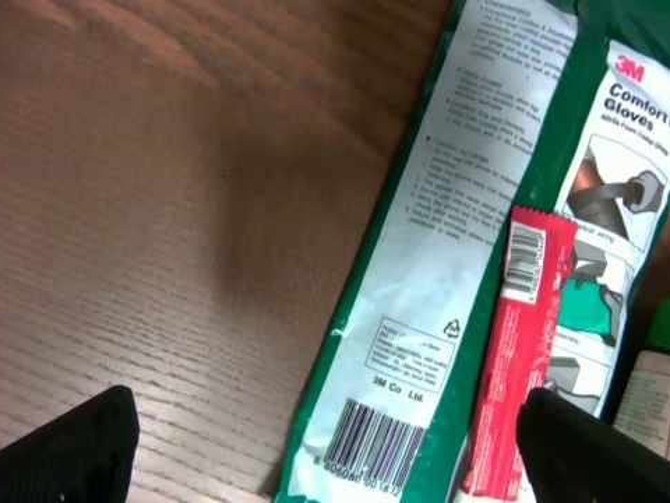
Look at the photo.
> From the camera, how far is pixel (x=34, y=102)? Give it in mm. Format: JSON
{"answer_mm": 181}
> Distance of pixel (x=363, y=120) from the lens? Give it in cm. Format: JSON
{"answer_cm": 20.3}
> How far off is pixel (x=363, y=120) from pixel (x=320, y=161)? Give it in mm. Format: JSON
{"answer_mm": 27}
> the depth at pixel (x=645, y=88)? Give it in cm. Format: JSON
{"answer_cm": 21.1}
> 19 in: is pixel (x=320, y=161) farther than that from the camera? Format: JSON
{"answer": false}
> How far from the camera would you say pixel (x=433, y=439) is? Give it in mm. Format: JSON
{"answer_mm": 192}
